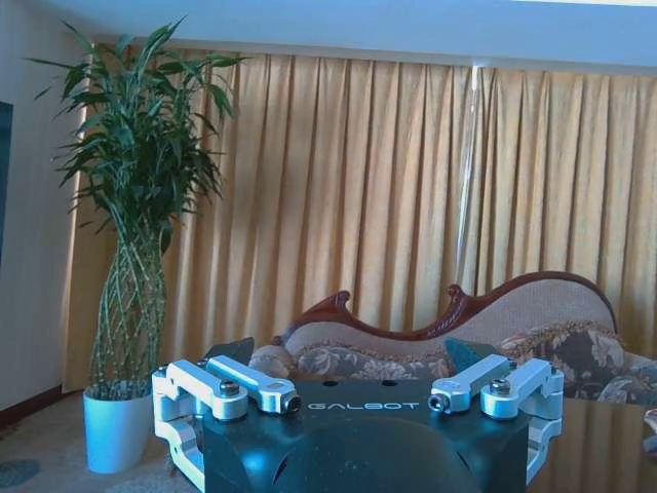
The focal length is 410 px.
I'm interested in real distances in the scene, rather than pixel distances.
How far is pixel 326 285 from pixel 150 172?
1239 mm

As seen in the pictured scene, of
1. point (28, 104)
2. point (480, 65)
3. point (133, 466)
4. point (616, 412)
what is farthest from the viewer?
point (480, 65)

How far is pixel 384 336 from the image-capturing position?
2013 millimetres

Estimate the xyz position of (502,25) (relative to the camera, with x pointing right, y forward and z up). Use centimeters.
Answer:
(85.9, 199.7, 113.0)

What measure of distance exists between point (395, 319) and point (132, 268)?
155.9 cm

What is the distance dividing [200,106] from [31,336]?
5.702 feet

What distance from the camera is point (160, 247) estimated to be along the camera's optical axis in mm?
2144

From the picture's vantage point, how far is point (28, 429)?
2194 millimetres

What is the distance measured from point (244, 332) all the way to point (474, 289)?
1487mm

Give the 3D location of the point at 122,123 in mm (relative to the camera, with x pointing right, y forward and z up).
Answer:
(-947, 1836, 586)

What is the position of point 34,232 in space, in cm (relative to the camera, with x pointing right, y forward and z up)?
(-171.9, 233.4, 11.2)

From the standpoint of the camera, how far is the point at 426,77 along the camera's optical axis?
8.525 ft

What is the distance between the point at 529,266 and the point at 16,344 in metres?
3.085

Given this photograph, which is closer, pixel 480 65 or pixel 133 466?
pixel 133 466

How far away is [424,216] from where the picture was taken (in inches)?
101.50

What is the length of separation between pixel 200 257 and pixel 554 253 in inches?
90.09

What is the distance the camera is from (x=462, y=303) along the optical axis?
6.738 feet

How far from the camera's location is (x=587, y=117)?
258.7 cm

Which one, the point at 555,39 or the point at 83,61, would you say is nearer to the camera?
the point at 555,39

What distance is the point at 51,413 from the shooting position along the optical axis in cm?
239.3

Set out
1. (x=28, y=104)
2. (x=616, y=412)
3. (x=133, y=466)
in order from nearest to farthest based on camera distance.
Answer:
(x=616, y=412) < (x=133, y=466) < (x=28, y=104)

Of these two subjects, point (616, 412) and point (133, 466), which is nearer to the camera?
point (616, 412)

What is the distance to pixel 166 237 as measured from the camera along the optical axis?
2.139 m
